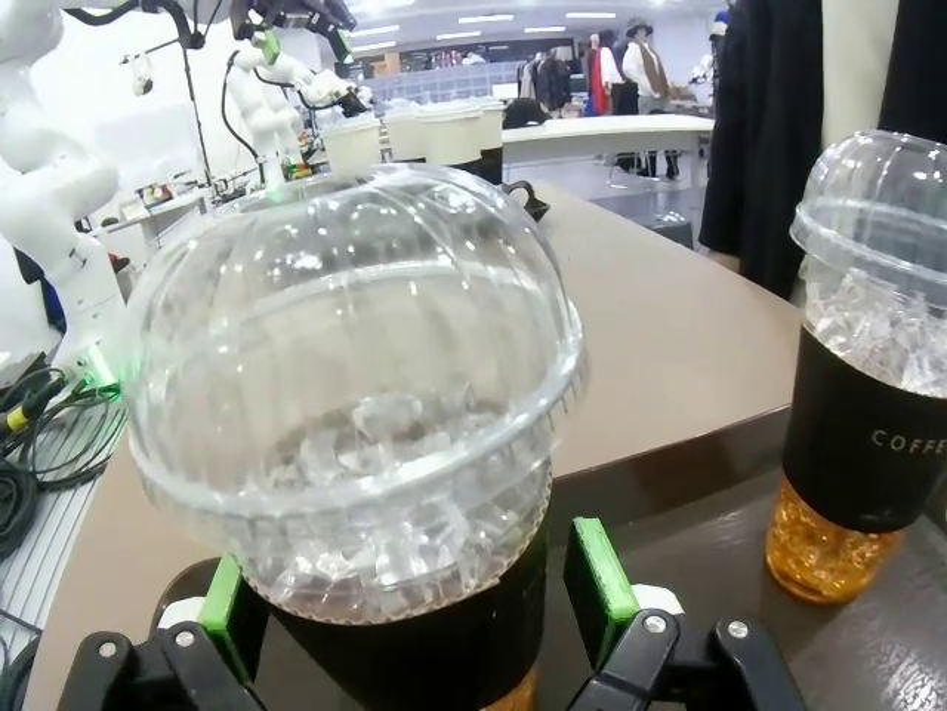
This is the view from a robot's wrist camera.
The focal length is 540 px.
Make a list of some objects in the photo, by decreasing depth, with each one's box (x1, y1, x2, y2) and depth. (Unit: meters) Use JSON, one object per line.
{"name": "black coat", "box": [536, 58, 571, 111], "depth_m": 5.506}
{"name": "white paper cup", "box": [385, 107, 426, 161], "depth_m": 0.709}
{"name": "white paper cup", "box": [321, 114, 382, 173], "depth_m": 0.678}
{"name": "white paper cup", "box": [420, 102, 482, 169], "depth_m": 0.648}
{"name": "black coat", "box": [700, 0, 947, 298], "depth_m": 0.488}
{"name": "dark brown tray", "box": [257, 410, 947, 711], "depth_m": 0.240}

